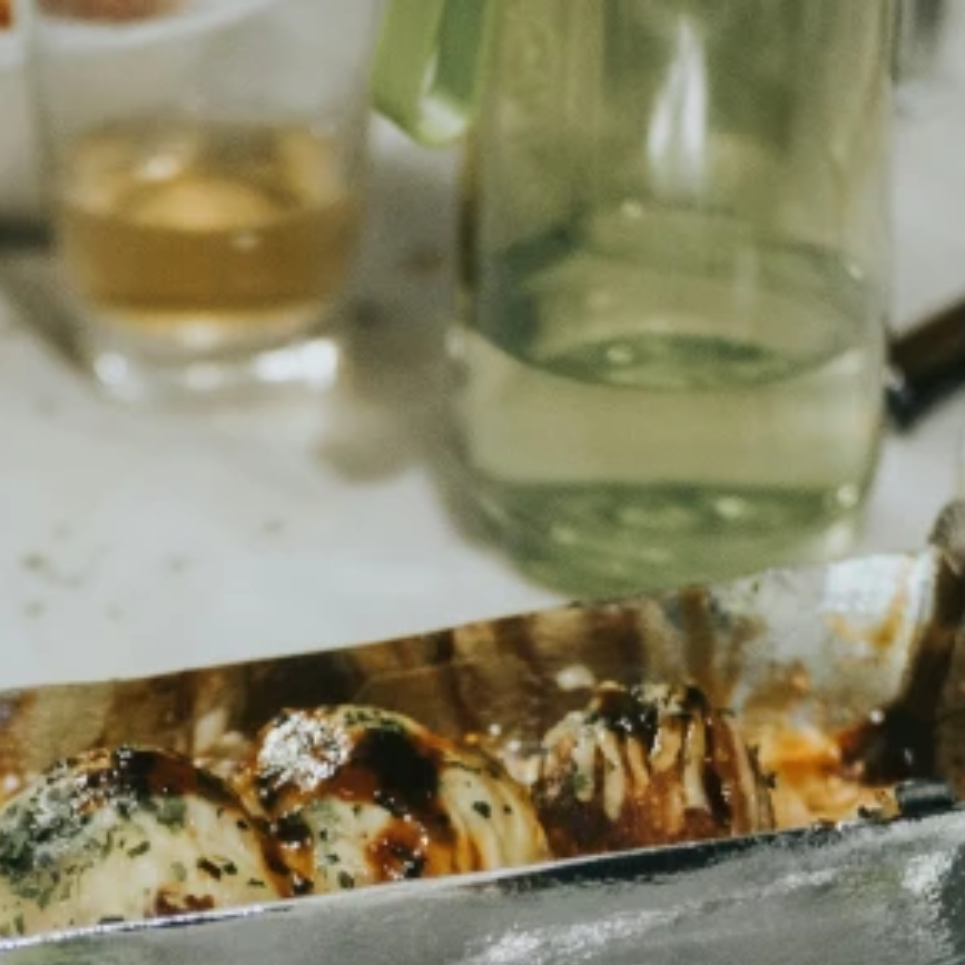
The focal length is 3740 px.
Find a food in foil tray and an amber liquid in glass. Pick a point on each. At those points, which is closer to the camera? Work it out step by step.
Food in foil tray: at (389, 806), depth: about 57.0 cm
Amber liquid in glass: at (208, 228), depth: about 76.2 cm
Compare the depths: 57.0 < 76.2
Closer to the camera: food in foil tray
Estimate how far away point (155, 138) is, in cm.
77.2
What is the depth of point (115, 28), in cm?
75.7
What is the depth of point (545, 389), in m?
0.68
